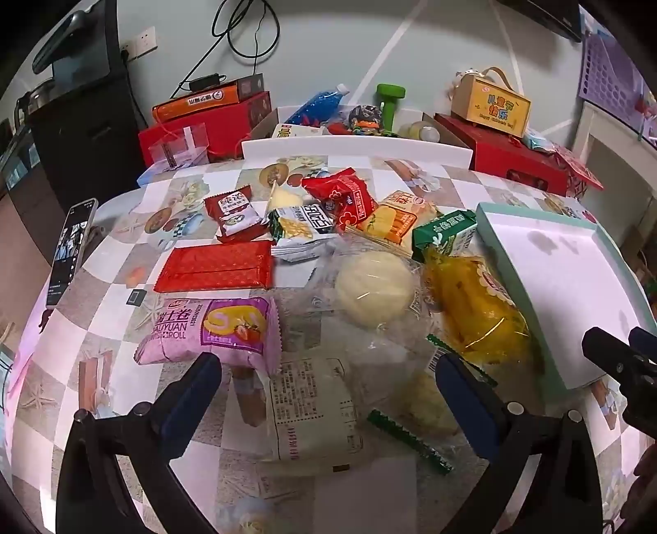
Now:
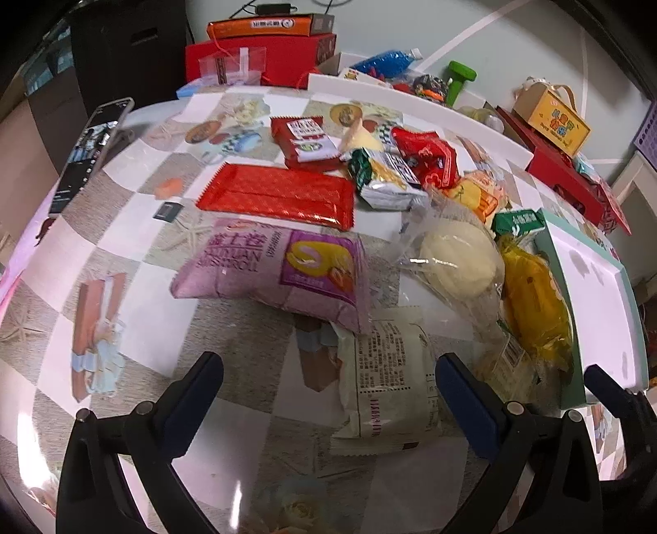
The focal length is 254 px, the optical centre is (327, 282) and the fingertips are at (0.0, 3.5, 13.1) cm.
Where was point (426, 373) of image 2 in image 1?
[340, 401]
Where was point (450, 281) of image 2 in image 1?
[362, 312]
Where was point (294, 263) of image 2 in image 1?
[209, 327]
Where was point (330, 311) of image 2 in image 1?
[244, 360]
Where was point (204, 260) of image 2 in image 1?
[153, 334]
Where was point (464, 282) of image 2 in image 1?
[376, 310]
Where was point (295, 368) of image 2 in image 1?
[235, 409]
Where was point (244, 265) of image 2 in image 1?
[176, 335]
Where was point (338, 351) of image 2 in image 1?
[264, 392]
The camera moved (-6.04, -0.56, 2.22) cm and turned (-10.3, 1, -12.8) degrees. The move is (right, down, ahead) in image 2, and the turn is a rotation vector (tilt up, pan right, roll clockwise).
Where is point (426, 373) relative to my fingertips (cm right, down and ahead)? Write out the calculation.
Same point in image 1: (340, 401)
Lens distortion: too large to triangulate
Depth by eye ≈ 12.2 cm
Right of the camera ≈ 5.3 cm
Down from the camera ≈ 4.9 cm
Offset = (right, down, depth) − fingertips = (5.3, 4.9, 12.2) − (0.0, 3.5, 13.1) = (5.3, 1.4, -0.9) cm
Between the fingers? no
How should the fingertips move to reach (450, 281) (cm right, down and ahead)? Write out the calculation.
Same point in image 1: (362, 312)
Lens distortion: too large to triangulate
Depth by eye ≈ 14.9 cm
Right of the camera ≈ 7.9 cm
Down from the camera ≈ 0.0 cm
Offset = (right, down, depth) − fingertips = (7.9, 0.0, 14.9) − (0.0, 3.5, 13.1) = (7.9, -3.5, 1.8) cm
Between the fingers? no
